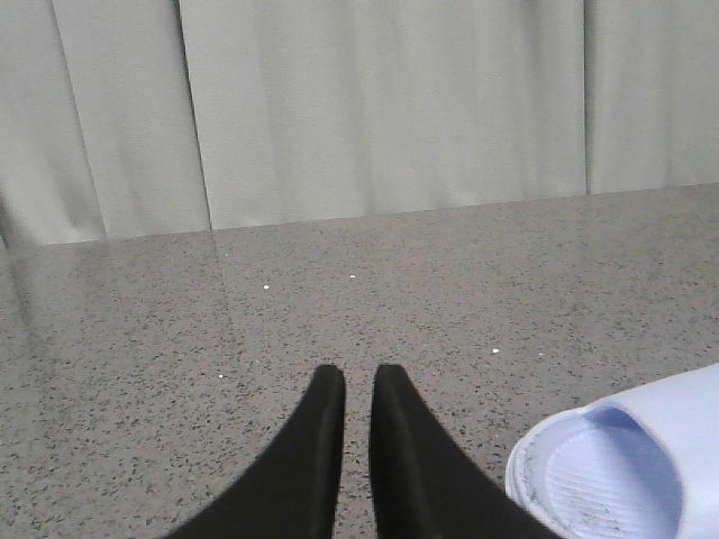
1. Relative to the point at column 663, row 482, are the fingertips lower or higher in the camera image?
higher
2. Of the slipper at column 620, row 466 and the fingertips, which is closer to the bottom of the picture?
the slipper at column 620, row 466
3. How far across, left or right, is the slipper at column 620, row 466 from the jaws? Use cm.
right: 9.9
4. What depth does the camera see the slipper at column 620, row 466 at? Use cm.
21.0
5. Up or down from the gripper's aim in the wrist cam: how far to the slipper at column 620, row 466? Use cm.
down: 7.9
